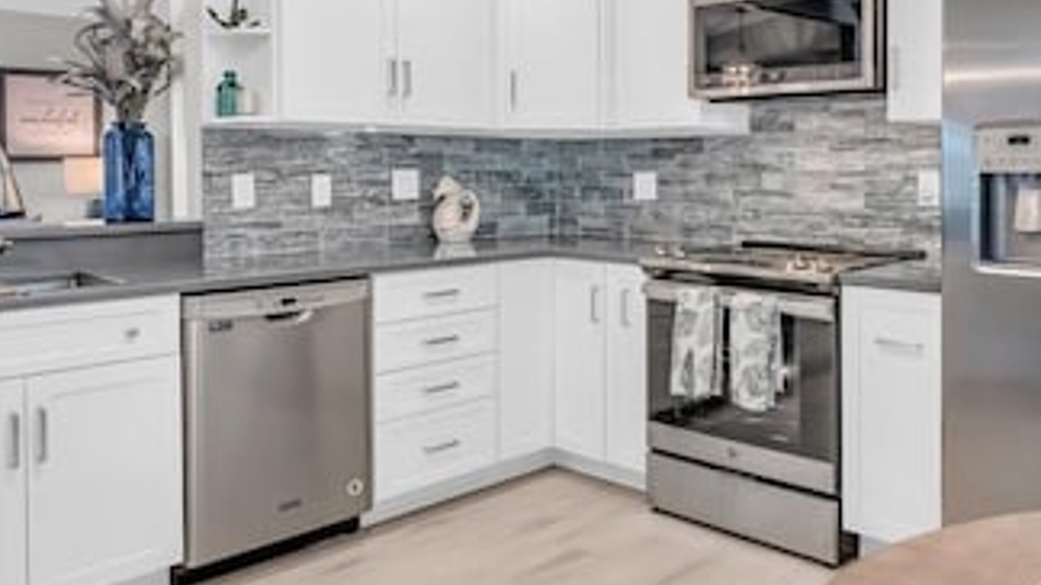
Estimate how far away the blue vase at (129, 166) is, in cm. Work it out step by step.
Edge pixels: (129, 122), (129, 222)
True span: about 33.8 cm
Span in pixels = 222 - 122 = 100 px
Focal length: about 940 px
Depth = focal length * true span / span in pixels = 940 * 33.8 / 100 = 317.7 cm
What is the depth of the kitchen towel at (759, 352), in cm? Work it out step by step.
Edge pixels: (755, 293), (757, 413)
True span: about 38.2 cm
Span in pixels = sqrt((757 - 755)^2 + (413 - 293)^2) = 120 px
Depth = focal length * true span / span in pixels = 940 * 38.2 / 120 = 299.2 cm
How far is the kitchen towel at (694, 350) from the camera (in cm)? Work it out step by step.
Edge pixels: (699, 287), (693, 401)
True span: about 38.2 cm
Span in pixels = sqrt((699 - 693)^2 + (401 - 287)^2) = 114 px
Depth = focal length * true span / span in pixels = 940 * 38.2 / 114 = 315.0 cm
